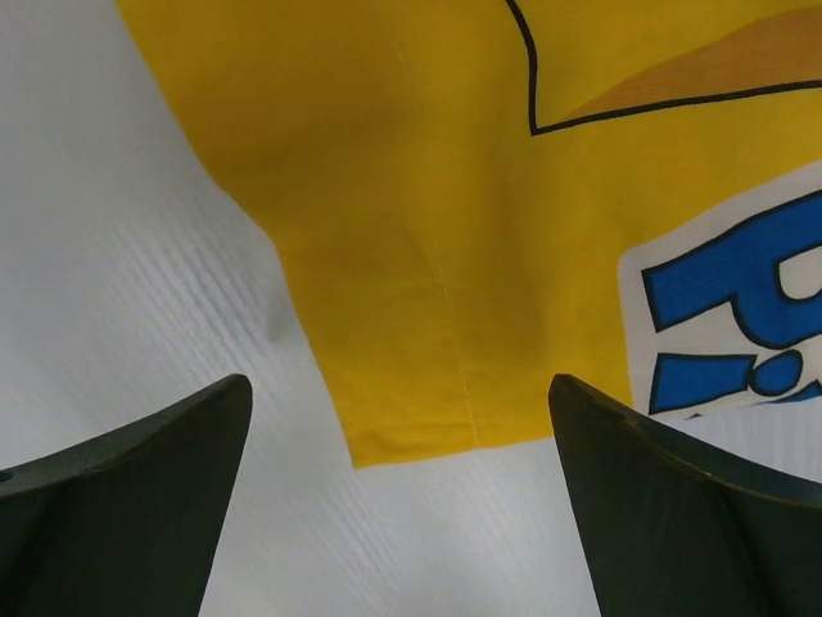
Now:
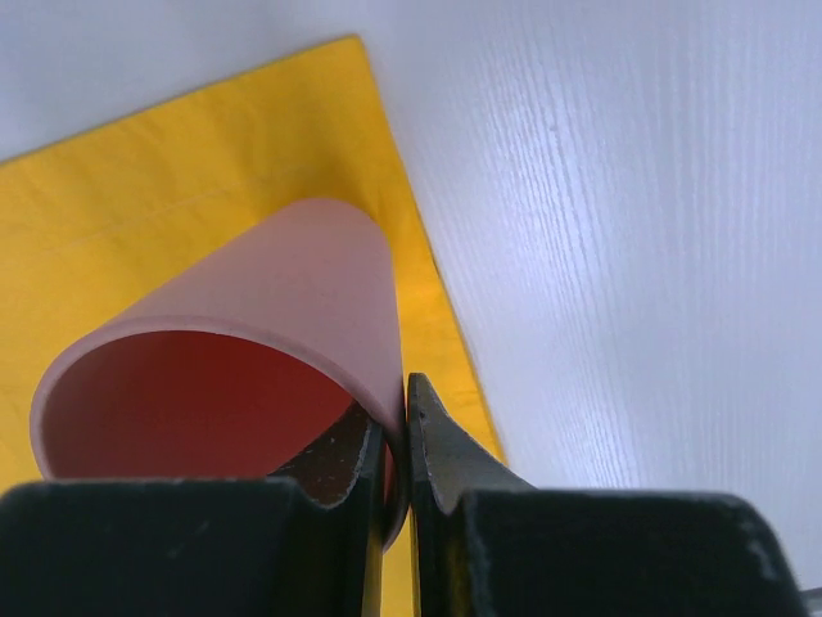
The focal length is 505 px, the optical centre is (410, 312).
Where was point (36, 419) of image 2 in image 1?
out of view
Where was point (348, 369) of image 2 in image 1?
moved
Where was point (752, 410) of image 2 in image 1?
out of view
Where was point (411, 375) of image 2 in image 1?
on the gripper
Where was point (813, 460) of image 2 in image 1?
out of view
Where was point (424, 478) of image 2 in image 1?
on the gripper
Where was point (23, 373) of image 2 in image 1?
out of view
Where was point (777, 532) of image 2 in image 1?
out of view
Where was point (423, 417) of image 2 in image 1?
on the gripper
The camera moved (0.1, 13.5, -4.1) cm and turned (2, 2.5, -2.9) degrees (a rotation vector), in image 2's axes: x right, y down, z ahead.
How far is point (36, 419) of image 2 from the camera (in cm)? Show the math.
In image 1: out of view, so can't triangulate
Depth by eye ~ 10.9 cm
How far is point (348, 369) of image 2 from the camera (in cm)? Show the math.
In image 1: it moved, so can't triangulate
Depth by eye ~ 10.5 cm
